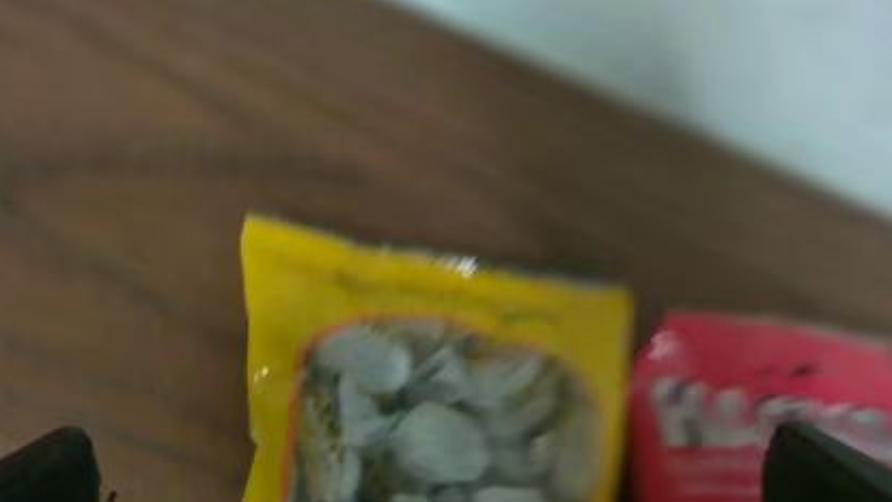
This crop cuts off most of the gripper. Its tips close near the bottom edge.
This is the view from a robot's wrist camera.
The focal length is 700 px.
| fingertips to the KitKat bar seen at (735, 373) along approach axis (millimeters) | 96 |
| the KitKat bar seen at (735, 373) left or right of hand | right |
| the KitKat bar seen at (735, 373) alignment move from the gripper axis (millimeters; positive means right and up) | (91, -52) |
